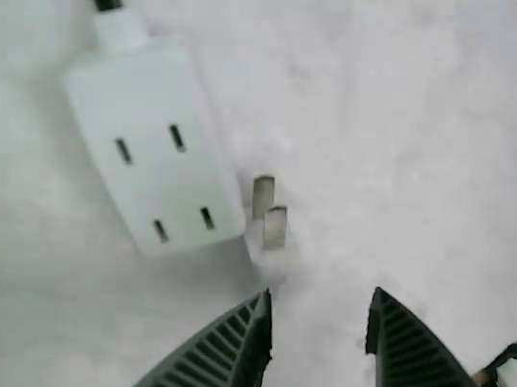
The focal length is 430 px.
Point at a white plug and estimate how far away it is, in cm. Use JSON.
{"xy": [137, 96], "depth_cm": 9.8}
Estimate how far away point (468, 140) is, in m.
0.134
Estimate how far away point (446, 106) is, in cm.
12.5
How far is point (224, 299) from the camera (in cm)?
15.4
